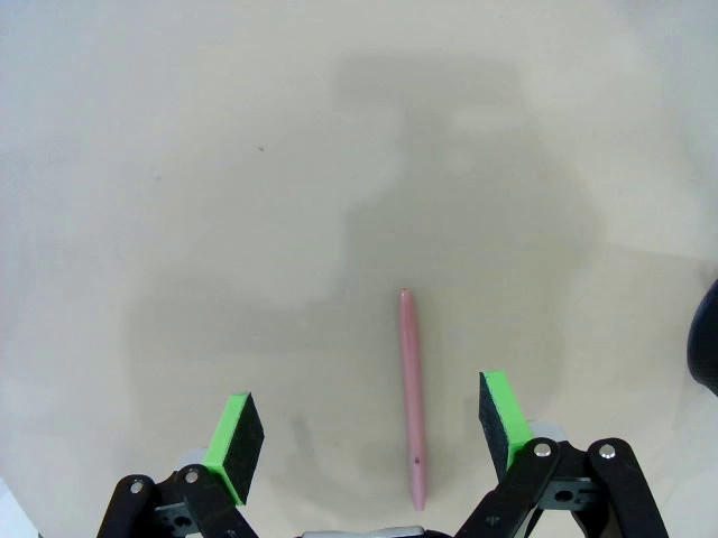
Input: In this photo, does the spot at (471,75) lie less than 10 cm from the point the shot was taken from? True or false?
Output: False
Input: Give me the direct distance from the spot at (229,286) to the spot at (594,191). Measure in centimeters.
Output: 18.2 cm
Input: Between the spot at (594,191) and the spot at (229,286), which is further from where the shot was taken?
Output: The spot at (229,286)
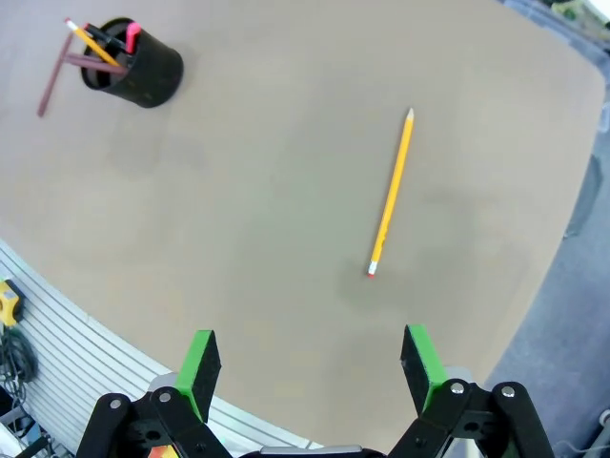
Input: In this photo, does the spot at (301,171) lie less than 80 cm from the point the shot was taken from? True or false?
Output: True
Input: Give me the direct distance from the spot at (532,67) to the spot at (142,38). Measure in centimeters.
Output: 42.4 cm
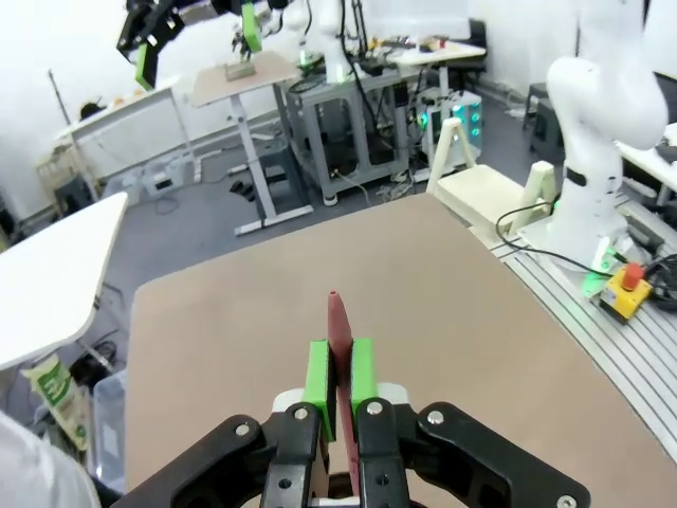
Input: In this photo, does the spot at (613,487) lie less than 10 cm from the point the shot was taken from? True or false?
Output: False
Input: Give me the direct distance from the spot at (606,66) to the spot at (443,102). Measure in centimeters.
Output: 200.6 cm
